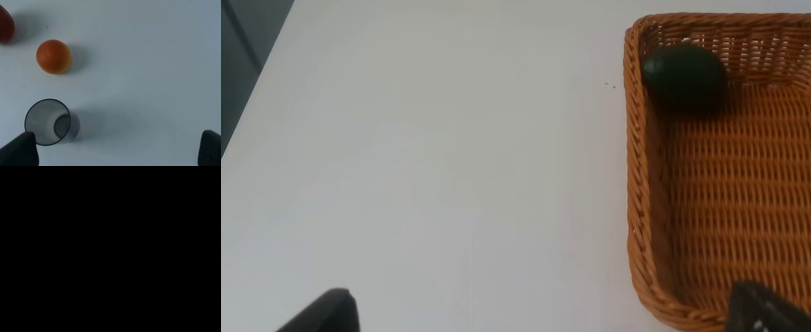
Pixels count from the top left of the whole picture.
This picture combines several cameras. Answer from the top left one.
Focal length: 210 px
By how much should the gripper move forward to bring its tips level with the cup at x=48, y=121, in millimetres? 229 mm.
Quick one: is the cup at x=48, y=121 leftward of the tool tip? yes
